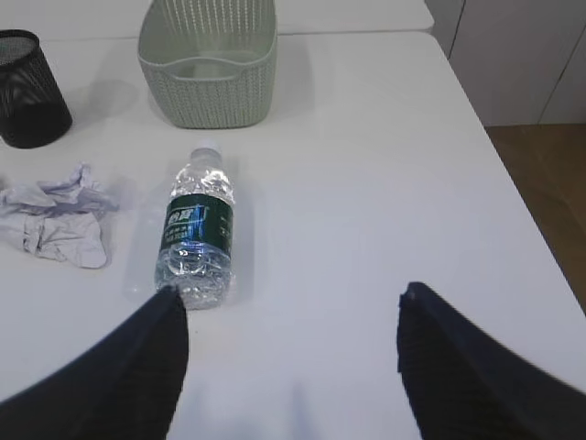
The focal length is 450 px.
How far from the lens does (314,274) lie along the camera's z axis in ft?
1.323

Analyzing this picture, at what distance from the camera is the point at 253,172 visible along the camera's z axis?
49.4 cm

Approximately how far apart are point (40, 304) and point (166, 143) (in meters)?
0.221

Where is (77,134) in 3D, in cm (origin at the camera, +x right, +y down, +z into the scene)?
(-25.9, -8.1, 53.8)

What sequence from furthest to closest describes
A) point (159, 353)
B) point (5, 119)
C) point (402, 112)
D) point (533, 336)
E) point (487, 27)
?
point (487, 27)
point (402, 112)
point (5, 119)
point (533, 336)
point (159, 353)

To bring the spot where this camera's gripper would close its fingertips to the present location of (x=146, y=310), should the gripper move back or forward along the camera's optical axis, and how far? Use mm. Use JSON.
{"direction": "back", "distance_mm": 20}

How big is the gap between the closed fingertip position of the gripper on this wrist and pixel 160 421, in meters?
0.042

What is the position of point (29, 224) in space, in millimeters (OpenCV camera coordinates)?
(-242, 20, 413)

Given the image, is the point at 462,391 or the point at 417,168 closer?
the point at 462,391

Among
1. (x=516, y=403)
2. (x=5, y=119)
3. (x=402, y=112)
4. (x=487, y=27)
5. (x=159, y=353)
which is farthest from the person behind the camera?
(x=487, y=27)

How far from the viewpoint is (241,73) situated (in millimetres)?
473

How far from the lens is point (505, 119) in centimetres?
160.2

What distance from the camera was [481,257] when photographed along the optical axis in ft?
1.364

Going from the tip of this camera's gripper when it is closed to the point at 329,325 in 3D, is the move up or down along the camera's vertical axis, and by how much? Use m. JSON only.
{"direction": "down", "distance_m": 0.076}

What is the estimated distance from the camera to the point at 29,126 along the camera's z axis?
19.78 inches

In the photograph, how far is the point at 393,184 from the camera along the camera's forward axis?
0.480 meters

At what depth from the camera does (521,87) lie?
59.04 inches

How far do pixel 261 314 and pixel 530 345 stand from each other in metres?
0.216

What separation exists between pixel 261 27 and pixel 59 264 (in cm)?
40.9

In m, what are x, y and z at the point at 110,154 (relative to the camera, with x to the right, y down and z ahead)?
(-0.210, -0.055, 0.514)

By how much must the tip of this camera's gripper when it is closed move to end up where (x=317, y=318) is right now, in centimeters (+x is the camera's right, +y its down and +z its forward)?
(2.0, 7.1, 25.4)

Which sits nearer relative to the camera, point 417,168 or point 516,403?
point 516,403

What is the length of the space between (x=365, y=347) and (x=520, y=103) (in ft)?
4.800

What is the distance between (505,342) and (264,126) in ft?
1.131

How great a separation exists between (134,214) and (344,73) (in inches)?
13.60

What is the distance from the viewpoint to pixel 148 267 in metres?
0.411
